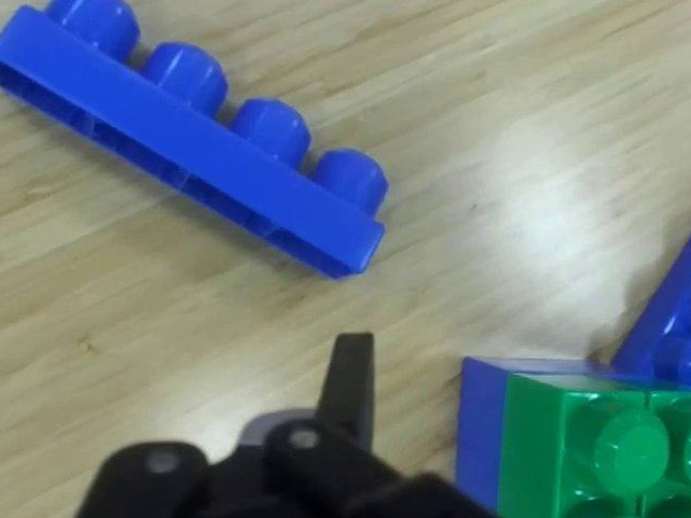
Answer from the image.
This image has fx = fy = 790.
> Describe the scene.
Several plastic toy building blocks lie on a light wood-grain surface, with a bright patch of glare on it. A blue one with four studs is set apart from the green and blue ones grouped together. Part of a dark gripper reaches in from the bottom edge.
> Which is nearer to the camera, would you say: the spot at pixel (0, 103) or the spot at pixel (533, 217)?
the spot at pixel (0, 103)
> Okay, the spot at pixel (178, 249) versus the spot at pixel (227, 147): which one's closer to the camera?
The spot at pixel (227, 147) is closer to the camera.
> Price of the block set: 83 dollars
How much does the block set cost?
The block set costs 83 dollars.
> How far away does the spot at pixel (491, 101) sit from the point where this was shot? A rough figure will do.
31 cm from the camera.
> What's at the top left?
It is a blue toy building brick with a single row of four studs.
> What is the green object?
It is a plastic toy building block with round studs.
> Give me the direct distance from the spot at pixel (582, 84) to the blue brick seen at (677, 306). A rough figure will do.
Just about 10 cm.
